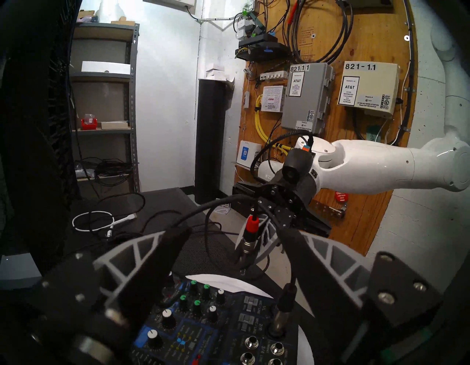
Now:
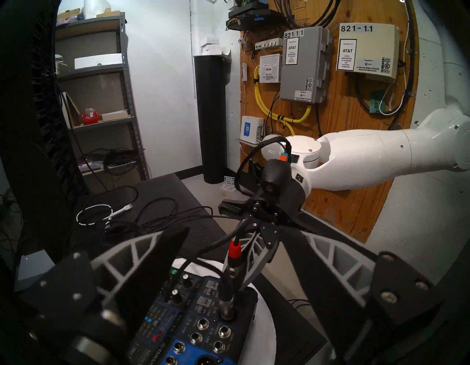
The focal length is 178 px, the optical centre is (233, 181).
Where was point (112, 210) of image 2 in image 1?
[114, 219]
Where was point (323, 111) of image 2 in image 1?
hidden
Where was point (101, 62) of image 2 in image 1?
[109, 69]
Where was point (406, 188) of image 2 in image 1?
[398, 217]
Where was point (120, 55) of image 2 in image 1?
[128, 66]
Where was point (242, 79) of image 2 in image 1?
[244, 105]
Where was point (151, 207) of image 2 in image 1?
[157, 218]
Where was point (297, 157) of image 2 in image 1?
moved
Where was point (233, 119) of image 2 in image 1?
[230, 143]
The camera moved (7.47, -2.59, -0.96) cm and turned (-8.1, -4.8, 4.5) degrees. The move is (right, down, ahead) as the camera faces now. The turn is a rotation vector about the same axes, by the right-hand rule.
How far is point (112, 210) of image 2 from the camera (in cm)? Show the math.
Match in image 1: (114, 219)
Lens distortion: too large to triangulate
Depth ≈ 45.1 cm
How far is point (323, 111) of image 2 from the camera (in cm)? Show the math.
Match in image 1: hidden, so can't triangulate
Depth ≈ 94.7 cm
